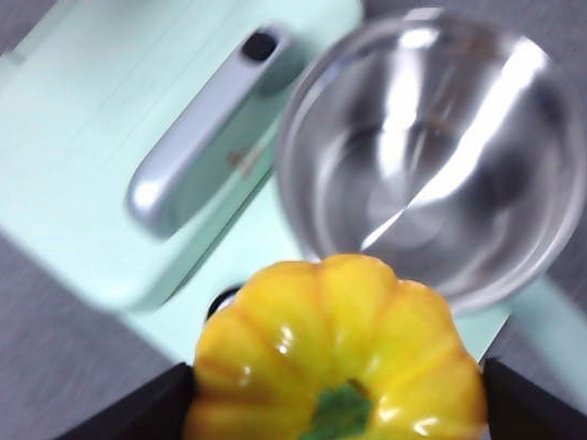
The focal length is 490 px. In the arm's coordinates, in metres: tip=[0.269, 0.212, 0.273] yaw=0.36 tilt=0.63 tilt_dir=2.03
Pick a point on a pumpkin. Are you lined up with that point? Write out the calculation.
Pumpkin: pixel (334, 371)
Going straight down, the gripper lands at: (339, 377)
Offset right in the image ~ -0.001 m
Offset up in the image ~ 0.001 m
Image right, in the arm's axes = (cos(yaw), sin(yaw)) = (cos(0.36), sin(0.36)) = (0.936, 0.352)
Image up, in the arm's axes = (-sin(yaw), cos(yaw)) = (-0.352, 0.936)
Move = offset right * image right + offset up * image up = -0.001 * (0.936, 0.352) + 0.001 * (-0.352, 0.936) = (-0.001, 0.001) m
Target = tip + move = (0.269, 0.212) + (-0.001, 0.001) = (0.268, 0.213) m
Distance to move = sqrt((-0.001)**2 + 0.001**2) = 0.001 m
Lined up (within 0.02 m)? 0.001 < 0.02, so yes
